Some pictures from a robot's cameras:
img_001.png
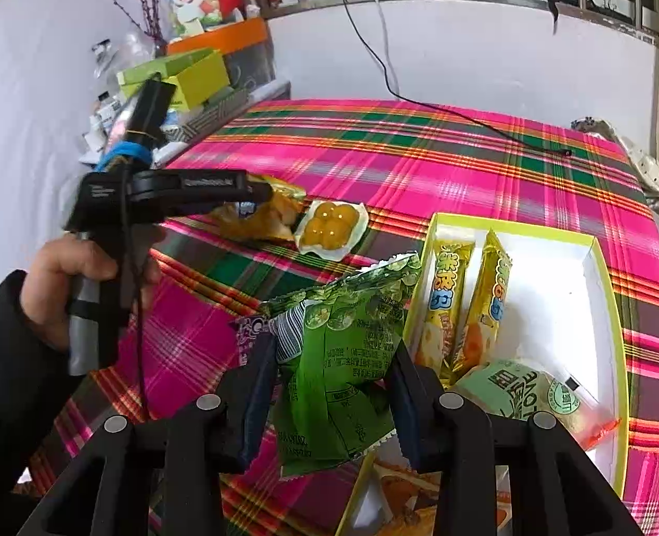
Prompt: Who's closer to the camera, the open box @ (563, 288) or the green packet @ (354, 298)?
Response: the green packet

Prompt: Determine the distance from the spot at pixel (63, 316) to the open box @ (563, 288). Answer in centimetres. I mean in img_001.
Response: approx. 37.2 cm

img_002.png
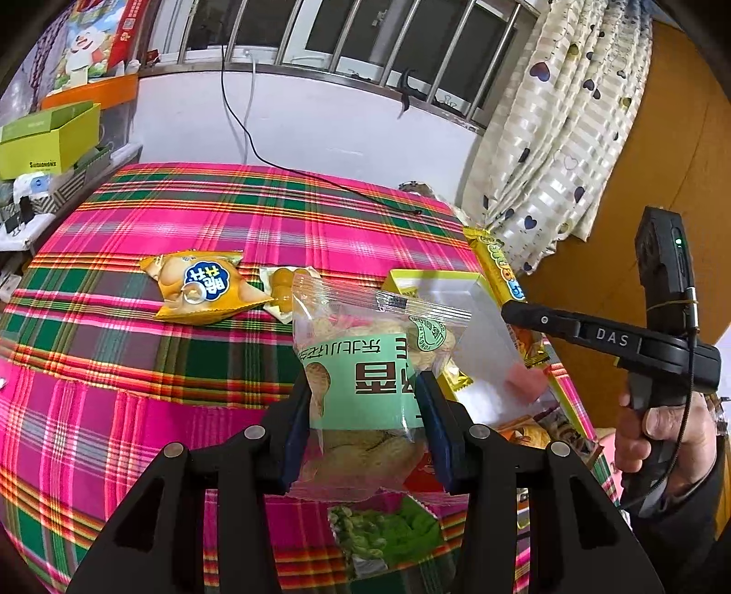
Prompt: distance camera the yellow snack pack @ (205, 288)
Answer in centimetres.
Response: approx. 19.6 cm

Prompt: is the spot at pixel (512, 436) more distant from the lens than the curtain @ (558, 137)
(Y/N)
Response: N

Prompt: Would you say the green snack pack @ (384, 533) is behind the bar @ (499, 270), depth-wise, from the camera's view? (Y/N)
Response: N

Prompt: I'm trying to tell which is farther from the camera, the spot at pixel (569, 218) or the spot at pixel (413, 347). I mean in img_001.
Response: the spot at pixel (569, 218)

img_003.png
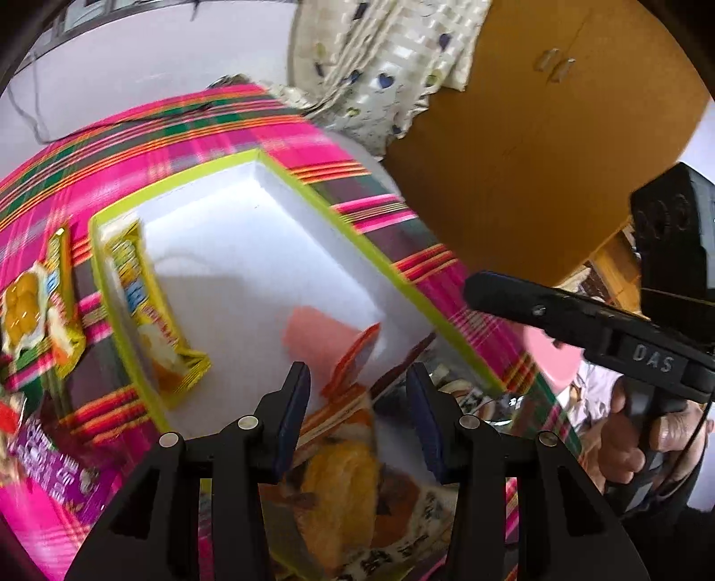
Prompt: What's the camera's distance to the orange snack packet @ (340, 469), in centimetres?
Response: approx. 8.8 cm

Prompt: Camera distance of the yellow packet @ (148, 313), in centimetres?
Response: approx. 11.6 cm

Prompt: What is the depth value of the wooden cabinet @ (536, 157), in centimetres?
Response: approx. 56.8 cm

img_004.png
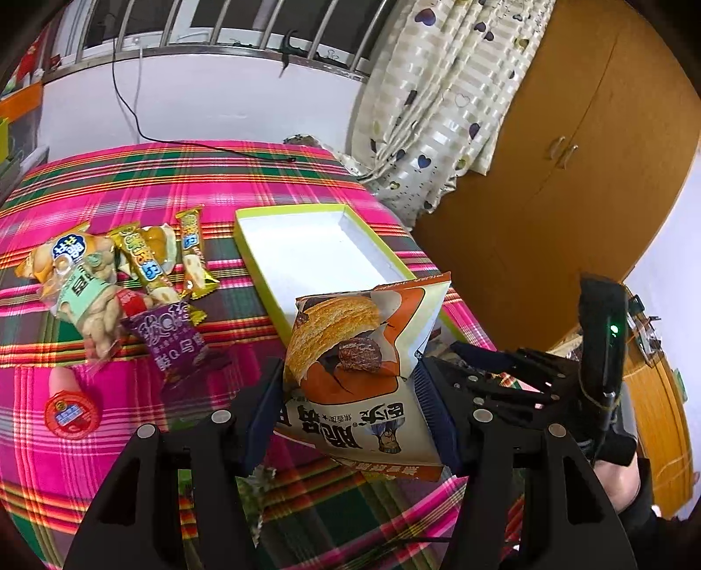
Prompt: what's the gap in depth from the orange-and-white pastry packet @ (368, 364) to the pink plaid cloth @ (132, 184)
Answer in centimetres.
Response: approx. 17.9 cm

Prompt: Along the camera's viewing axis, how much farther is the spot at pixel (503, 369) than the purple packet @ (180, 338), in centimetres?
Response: approx. 4.7 cm

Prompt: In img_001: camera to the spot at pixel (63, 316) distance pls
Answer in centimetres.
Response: approx. 15.4 cm

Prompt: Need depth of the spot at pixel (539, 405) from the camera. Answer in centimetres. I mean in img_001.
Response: approx. 12.3 cm

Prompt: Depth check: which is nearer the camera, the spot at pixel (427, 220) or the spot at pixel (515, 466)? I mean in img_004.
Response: the spot at pixel (515, 466)

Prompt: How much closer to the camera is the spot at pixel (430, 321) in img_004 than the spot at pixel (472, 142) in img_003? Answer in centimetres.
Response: 58.9 cm

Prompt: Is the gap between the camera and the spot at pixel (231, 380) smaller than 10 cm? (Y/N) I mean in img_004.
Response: N

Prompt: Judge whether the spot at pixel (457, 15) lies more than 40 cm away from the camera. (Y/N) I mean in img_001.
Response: Y

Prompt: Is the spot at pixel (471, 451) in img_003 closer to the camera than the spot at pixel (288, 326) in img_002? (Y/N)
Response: Y

